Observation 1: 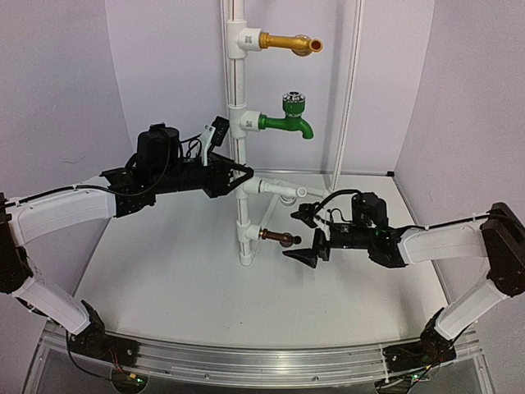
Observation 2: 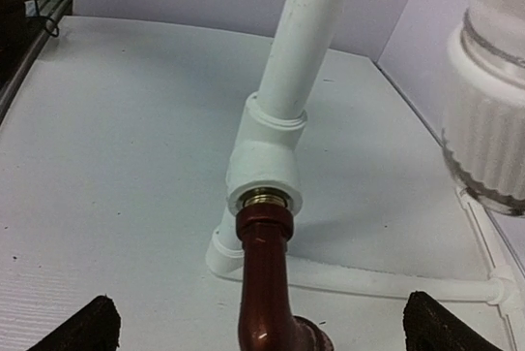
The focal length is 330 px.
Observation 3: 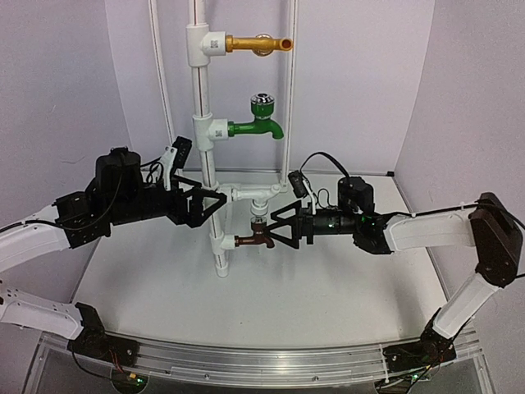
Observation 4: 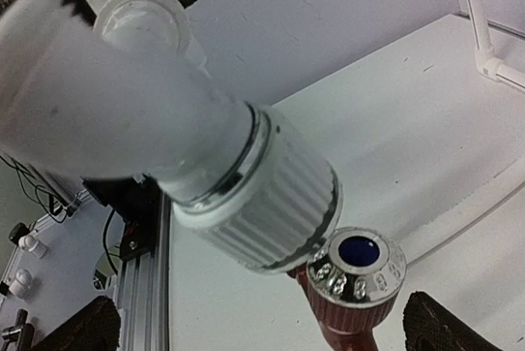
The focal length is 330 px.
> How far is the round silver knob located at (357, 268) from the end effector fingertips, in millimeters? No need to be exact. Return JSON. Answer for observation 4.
{"value_mm": 38}
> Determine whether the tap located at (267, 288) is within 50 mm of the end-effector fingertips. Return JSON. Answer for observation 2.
{"value": true}
